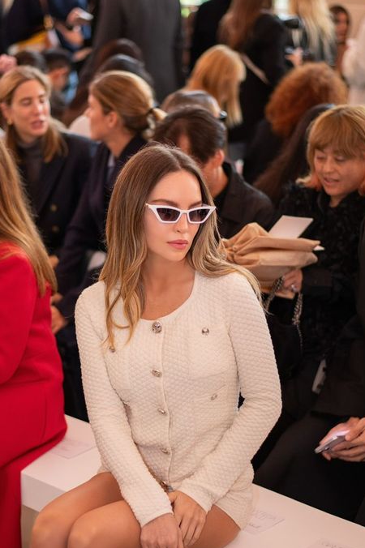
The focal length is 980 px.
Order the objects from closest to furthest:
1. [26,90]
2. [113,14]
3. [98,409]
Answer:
[98,409] < [26,90] < [113,14]

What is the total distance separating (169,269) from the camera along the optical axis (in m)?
2.17

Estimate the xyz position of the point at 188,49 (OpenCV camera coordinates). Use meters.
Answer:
(0.05, -1.71, 7.45)

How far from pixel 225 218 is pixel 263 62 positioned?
7.79ft

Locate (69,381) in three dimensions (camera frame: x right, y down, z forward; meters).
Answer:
(-0.41, 0.39, 3.58)

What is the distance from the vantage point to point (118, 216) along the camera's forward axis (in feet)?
7.06

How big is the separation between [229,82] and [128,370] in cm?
308

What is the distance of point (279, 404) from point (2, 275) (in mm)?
839

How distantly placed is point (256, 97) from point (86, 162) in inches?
60.9

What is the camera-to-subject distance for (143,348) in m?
2.12

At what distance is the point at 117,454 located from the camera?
209 cm

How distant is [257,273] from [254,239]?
98 mm

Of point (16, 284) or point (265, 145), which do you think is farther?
point (265, 145)

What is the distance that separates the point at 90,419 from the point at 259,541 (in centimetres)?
47

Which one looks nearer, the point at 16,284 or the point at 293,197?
the point at 16,284

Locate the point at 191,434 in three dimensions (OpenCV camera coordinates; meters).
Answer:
(0.02, 0.35, 2.13)

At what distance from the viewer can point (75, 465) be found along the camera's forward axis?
2589mm

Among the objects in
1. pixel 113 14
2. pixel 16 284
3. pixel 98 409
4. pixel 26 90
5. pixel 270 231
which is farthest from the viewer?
pixel 113 14

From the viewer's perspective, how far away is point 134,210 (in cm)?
212

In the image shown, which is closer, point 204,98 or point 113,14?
point 204,98

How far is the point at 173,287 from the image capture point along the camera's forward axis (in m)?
2.17

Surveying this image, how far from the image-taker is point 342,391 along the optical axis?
2749 mm

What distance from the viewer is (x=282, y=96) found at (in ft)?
13.3
